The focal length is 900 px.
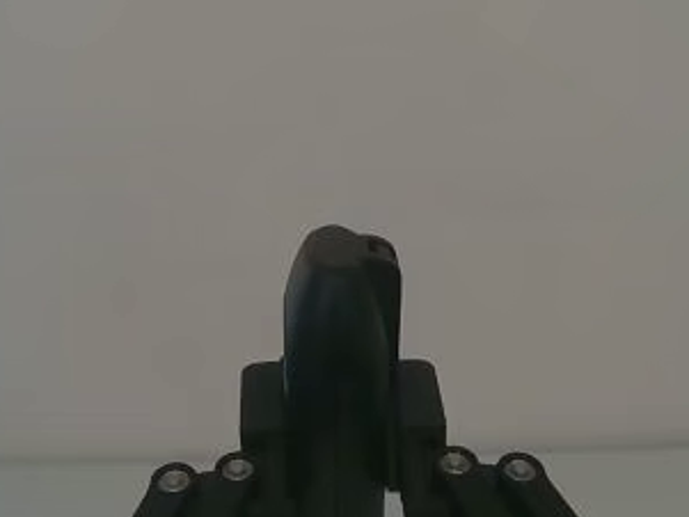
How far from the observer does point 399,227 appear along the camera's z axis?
0.52 m

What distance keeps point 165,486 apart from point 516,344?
41.8 centimetres

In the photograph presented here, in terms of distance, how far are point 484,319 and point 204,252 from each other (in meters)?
0.17

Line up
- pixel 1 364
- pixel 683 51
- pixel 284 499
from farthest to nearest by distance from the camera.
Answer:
pixel 1 364 → pixel 683 51 → pixel 284 499

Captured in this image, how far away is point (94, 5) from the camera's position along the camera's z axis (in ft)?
1.63

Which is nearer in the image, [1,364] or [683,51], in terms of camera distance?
[683,51]

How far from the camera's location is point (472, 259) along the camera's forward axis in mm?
520

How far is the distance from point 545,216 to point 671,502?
6.43 inches

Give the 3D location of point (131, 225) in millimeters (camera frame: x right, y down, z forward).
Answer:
(-131, -21, 549)

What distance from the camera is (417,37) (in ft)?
1.54

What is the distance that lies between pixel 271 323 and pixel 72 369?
14.7 centimetres

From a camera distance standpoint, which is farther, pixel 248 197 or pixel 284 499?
pixel 248 197

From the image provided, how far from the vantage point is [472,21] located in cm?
46.1

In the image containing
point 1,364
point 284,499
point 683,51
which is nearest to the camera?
point 284,499

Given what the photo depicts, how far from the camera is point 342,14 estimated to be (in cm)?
47.3

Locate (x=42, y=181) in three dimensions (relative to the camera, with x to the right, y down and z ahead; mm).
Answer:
(-188, -48, 549)

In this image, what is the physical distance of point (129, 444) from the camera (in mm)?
622

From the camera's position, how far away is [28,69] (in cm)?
52.0

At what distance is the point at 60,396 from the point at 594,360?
35.1cm

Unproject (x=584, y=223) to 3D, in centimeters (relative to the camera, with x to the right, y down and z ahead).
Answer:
(13.1, -2.0, 50.0)

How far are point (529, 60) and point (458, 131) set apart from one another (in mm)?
53

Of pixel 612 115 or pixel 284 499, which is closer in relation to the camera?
pixel 284 499

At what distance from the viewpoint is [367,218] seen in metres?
0.52
